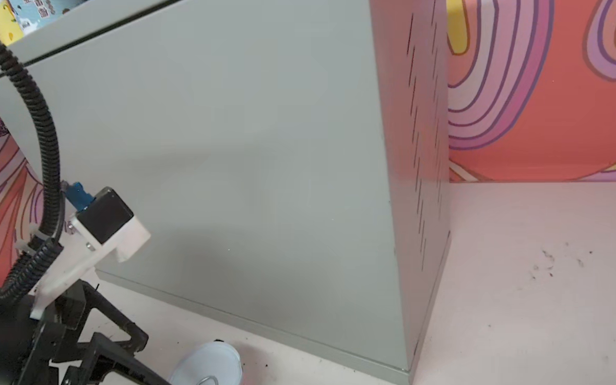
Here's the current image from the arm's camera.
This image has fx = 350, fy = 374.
How far away does point (x=147, y=59) sit from the point where this was shot (m)? Reply in plain English.
=> Around 0.268 metres.
From the camera, how far is point (x=573, y=10) (m)? Reply in plain English.
=> Point (x=573, y=10) sits about 0.494 metres away.
is point (x=591, y=247) behind point (x=352, y=78) depth-wise
Reply YES or NO.
=> YES
Please give distance of point (x=147, y=59) from point (x=401, y=116). Give it in m. Reply in plain English.
=> Roughly 0.195 metres.
